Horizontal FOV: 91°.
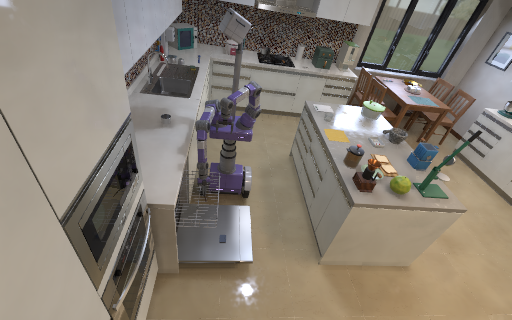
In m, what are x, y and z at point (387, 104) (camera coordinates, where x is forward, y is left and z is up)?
(5.186, -2.719, 1.148)

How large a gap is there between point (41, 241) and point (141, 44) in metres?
1.543

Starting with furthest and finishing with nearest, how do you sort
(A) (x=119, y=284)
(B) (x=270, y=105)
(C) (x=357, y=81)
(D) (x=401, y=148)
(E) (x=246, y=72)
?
(C) (x=357, y=81) > (B) (x=270, y=105) > (E) (x=246, y=72) > (D) (x=401, y=148) > (A) (x=119, y=284)

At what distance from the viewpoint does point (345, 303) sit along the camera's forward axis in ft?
6.918

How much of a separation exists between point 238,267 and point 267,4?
3.413 meters

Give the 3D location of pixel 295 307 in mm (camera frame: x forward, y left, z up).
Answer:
(2022, -318, -1189)

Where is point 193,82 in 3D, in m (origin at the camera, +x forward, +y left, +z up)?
(2.968, 0.740, 0.917)

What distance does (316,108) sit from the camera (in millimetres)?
2903

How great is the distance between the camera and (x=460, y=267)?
2572 mm

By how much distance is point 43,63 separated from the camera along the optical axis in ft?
1.865

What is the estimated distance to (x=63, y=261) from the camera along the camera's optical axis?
27.83 inches

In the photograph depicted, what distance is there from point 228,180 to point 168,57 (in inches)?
80.30

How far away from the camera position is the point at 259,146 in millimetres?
3677

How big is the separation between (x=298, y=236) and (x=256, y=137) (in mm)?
1765

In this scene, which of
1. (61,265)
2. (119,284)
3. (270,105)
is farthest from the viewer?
(270,105)

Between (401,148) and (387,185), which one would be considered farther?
(401,148)

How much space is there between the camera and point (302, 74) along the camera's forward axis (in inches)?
159.41

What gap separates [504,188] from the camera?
11.704 ft

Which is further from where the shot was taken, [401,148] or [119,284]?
[401,148]

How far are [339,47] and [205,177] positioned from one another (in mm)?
3733

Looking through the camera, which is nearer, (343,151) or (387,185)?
(387,185)

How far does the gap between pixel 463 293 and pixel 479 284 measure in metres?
0.263

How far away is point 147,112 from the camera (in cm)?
231.3
